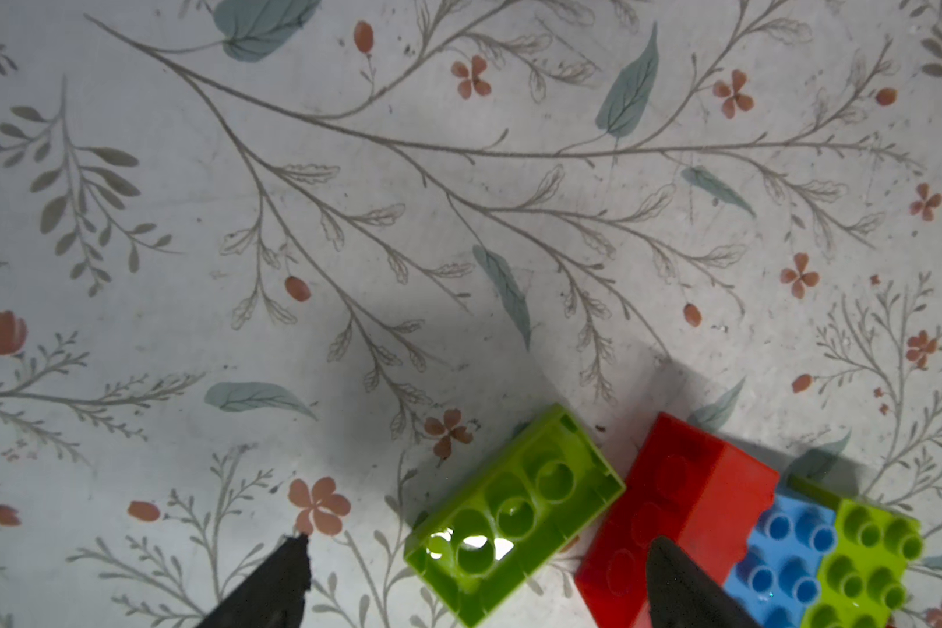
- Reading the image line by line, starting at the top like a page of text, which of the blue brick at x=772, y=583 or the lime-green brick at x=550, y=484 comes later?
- the blue brick
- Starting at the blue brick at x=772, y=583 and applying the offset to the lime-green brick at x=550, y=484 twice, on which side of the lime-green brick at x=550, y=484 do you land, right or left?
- left
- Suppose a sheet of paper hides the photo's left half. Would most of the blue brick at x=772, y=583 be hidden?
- no
